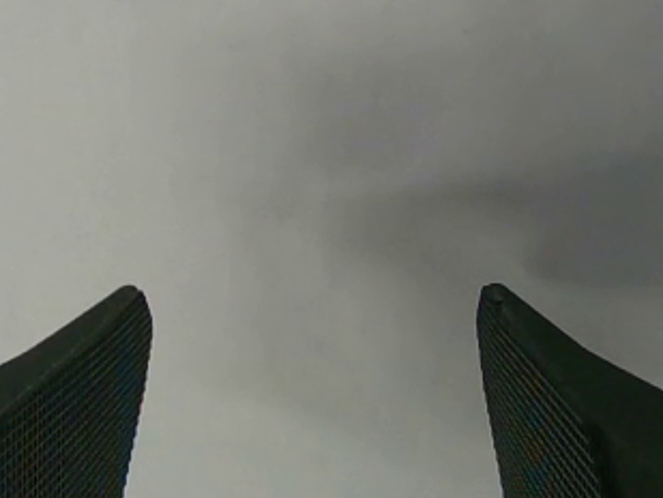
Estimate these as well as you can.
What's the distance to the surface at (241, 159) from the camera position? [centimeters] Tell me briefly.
Roughly 18.7 centimeters from the viewpoint.
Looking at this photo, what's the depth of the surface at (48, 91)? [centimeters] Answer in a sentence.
I'd estimate 20.7 centimeters.
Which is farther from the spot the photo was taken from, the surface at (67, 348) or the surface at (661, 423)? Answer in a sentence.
It would be the surface at (67, 348).
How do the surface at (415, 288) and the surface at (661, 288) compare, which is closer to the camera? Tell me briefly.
The surface at (661, 288), it seems.
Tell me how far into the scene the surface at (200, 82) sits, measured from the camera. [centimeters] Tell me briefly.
Estimated at 18.3 centimeters.
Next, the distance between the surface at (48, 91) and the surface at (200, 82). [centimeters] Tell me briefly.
Approximately 4.7 centimeters.
